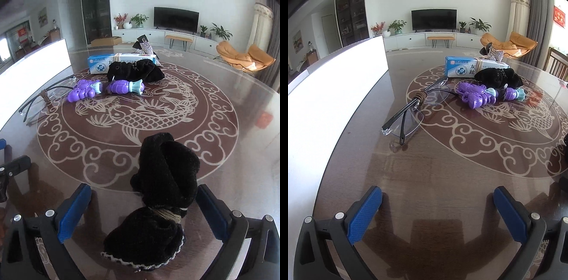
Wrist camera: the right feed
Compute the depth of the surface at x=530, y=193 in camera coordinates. Approx. 9.7 centimeters
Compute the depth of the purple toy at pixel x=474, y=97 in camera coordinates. Approx. 16.6 centimeters
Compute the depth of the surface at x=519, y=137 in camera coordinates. Approx. 14.2 centimeters
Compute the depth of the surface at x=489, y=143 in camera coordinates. Approx. 13.9 centimeters
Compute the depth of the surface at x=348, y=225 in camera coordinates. Approx. 5.5 centimeters
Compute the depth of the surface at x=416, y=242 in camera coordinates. Approx. 8.3 centimeters
